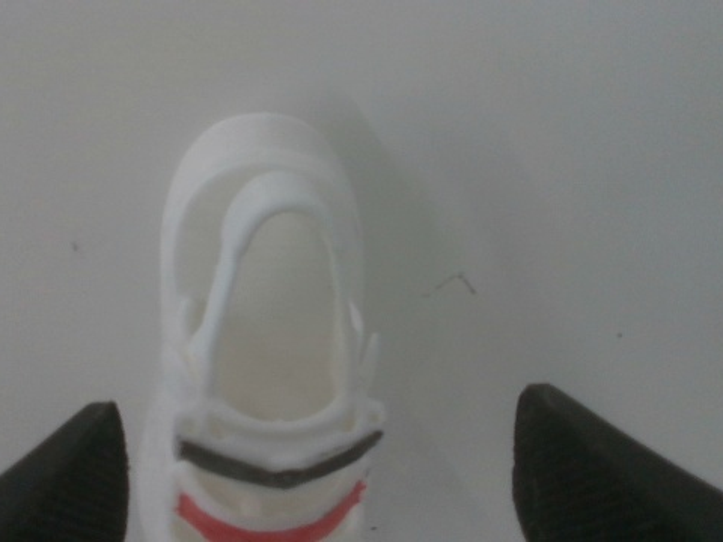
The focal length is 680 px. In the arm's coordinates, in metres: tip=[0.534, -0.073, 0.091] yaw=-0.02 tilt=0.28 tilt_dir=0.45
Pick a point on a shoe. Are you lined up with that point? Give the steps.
Shoe: at (271, 362)
Where the gripper would land: (283, 368)
Error right in the picture: about -0.002 m
Error up in the picture: about 0.000 m
Picture right, in the arm's axes = (cos(yaw), sin(yaw)) = (cos(-0.02), sin(-0.02)) = (1.000, -0.020)
Picture up, in the arm's axes = (-sin(yaw), cos(yaw)) = (0.020, 1.000)
Move = error right * picture right + error up * picture up = -0.002 * (1.000, -0.020) + 0.000 * (0.020, 1.000) = (-0.002, 0.000) m
New position = tip + move = (0.534, -0.073) + (-0.002, 0.000) = (0.532, -0.073) m
Length of the move = sqrt((-0.002)^2 + 0.000^2) = 0.002 m
Lined up (within 0.02 m)? 0.002 < 0.02, so yes
